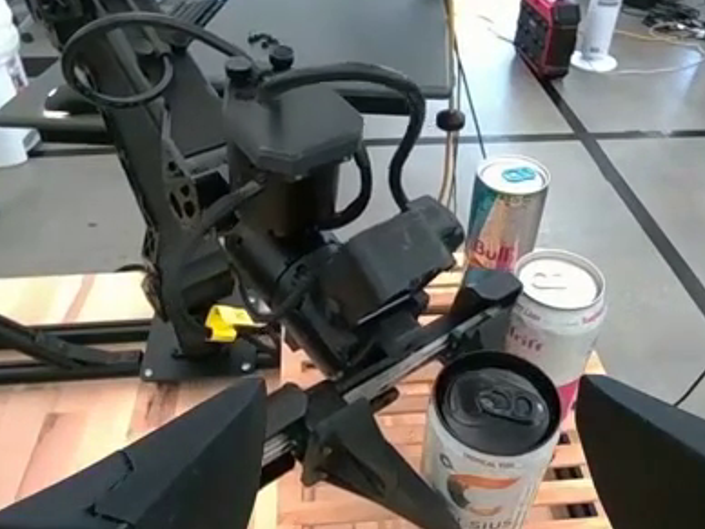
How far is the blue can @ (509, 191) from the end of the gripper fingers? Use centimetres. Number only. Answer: 32.9
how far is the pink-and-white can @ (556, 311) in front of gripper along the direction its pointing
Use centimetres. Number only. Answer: 22.3
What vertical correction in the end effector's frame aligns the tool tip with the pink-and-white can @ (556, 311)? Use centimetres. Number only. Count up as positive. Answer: -7.5
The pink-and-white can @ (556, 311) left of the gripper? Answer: No.
